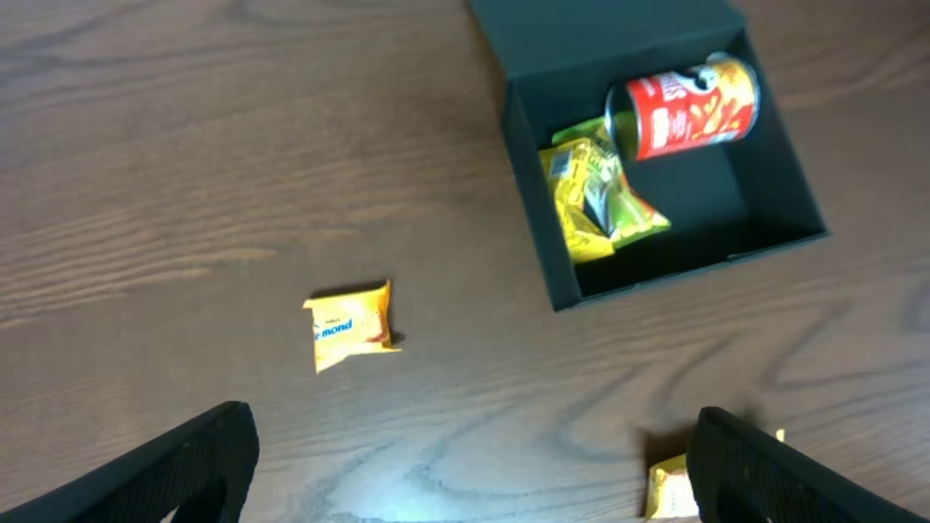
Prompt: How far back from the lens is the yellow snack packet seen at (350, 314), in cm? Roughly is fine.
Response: approx. 38 cm

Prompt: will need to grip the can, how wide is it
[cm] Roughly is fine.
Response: approx. 6 cm

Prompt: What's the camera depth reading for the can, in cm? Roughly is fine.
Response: approx. 37 cm

